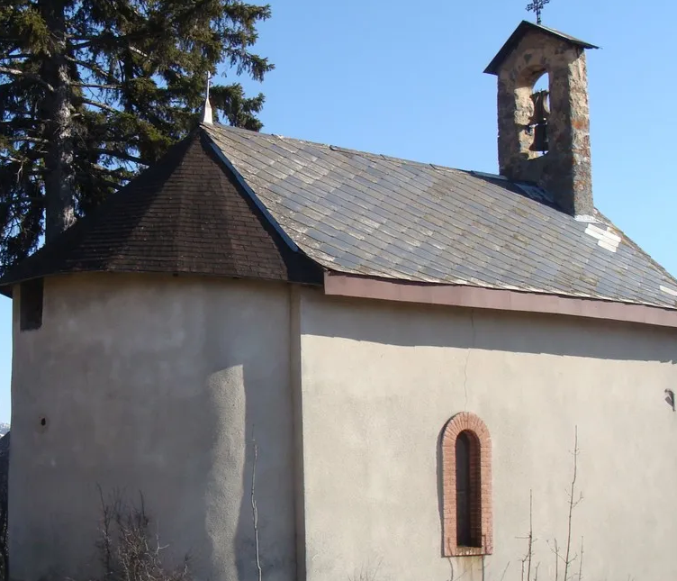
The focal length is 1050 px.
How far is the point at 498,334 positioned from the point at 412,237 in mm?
1695

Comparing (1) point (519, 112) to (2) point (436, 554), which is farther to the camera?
(1) point (519, 112)

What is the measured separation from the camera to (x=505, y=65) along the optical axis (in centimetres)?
1878

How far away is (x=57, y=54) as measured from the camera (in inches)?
687

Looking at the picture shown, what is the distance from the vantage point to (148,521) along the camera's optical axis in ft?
37.3

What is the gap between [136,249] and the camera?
11760 mm

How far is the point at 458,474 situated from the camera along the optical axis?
12795mm

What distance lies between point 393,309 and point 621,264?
206 inches

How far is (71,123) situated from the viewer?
17.5 meters

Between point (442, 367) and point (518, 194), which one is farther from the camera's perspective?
point (518, 194)

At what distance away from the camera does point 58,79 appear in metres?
17.7

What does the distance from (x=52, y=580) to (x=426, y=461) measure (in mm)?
4546

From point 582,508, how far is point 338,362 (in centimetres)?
432

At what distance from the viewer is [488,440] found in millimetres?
12877

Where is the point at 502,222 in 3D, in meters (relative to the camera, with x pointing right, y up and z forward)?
(2.45, 1.01, 15.63)

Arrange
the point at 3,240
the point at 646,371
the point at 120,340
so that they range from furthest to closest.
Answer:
the point at 3,240, the point at 646,371, the point at 120,340

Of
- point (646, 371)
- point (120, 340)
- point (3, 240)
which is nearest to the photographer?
point (120, 340)

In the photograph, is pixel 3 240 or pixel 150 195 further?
pixel 3 240

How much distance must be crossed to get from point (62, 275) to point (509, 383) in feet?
18.5

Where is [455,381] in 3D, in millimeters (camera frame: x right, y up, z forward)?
(1411, -1101, 12678)

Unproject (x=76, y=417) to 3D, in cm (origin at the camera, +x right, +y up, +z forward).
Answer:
(-303, -147, 1210)

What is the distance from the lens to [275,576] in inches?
440

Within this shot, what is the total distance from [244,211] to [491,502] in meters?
4.64
